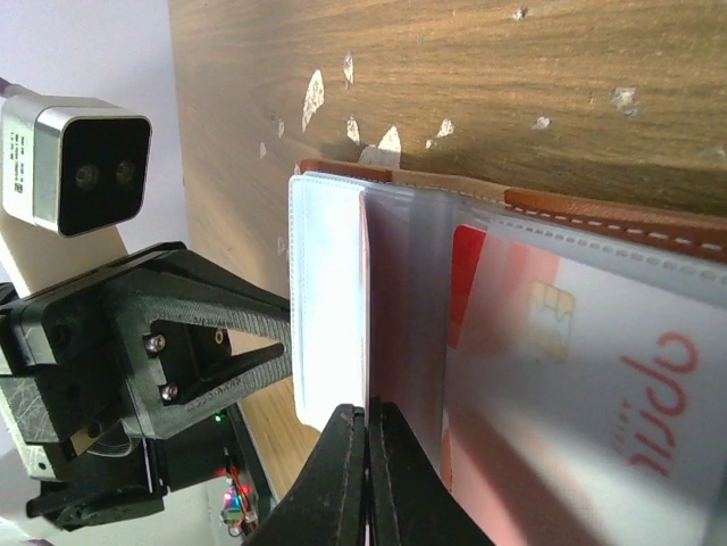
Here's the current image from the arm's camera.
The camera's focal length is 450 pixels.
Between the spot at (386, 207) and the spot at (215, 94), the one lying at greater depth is the spot at (215, 94).
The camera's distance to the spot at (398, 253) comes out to 0.100 m.
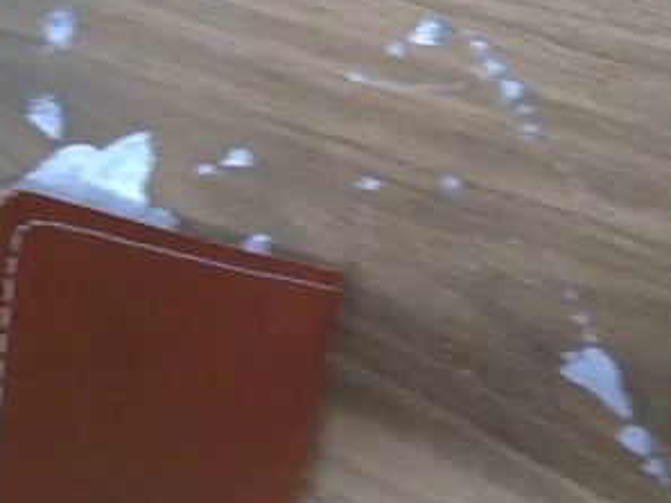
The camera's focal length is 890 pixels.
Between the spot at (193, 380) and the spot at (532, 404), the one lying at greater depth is the spot at (532, 404).
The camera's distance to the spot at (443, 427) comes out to 0.155 m.
